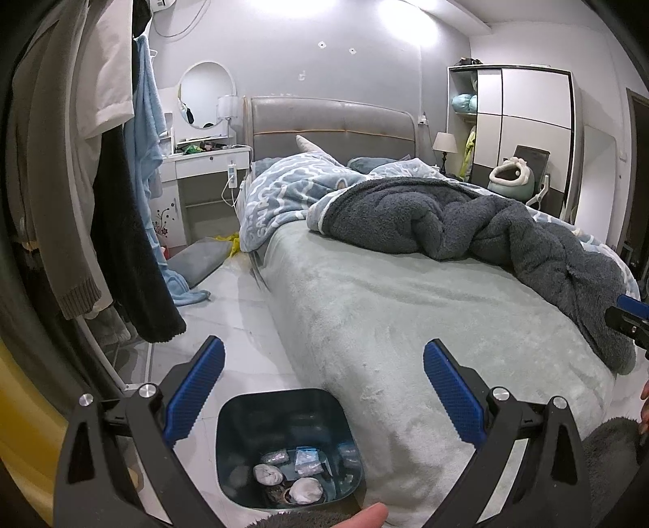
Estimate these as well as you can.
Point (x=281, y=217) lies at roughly 0.798m from the camera.
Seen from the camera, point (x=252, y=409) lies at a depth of 0.405m.
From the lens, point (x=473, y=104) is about 1.870m away.
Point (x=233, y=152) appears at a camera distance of 1.373m.
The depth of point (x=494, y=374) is 0.243m.
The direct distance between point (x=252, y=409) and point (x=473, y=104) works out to 3.056m.
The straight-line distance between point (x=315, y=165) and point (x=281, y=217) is 0.427m.
